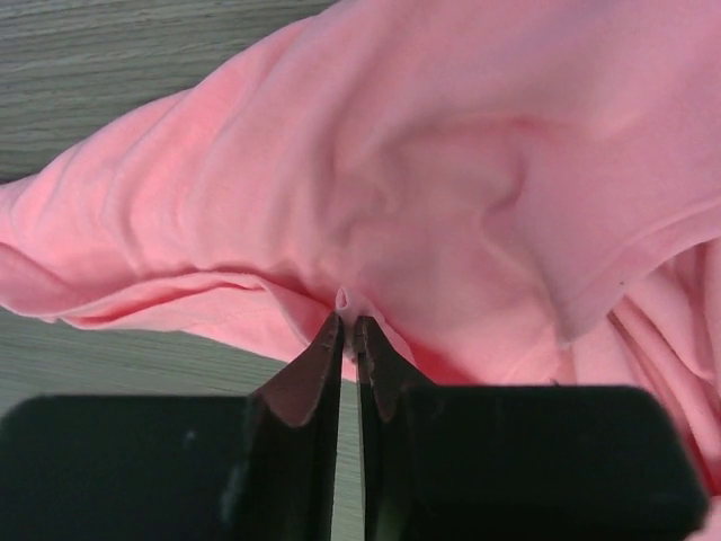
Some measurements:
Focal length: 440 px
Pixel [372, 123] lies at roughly 13.1 cm from the camera.
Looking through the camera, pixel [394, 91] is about 12.6 cm away.
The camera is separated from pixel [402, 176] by 13.8 cm.
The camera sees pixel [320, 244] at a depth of 15.2 cm.
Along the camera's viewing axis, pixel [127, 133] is 16.0 cm out.
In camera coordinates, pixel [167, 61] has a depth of 15.3 cm.
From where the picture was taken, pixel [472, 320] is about 15.1 cm away.
